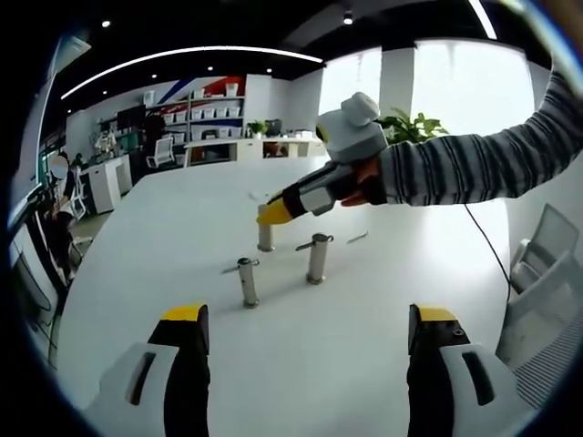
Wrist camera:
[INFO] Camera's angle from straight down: 63°
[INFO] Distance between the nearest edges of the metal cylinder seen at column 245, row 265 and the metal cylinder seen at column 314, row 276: 7 cm
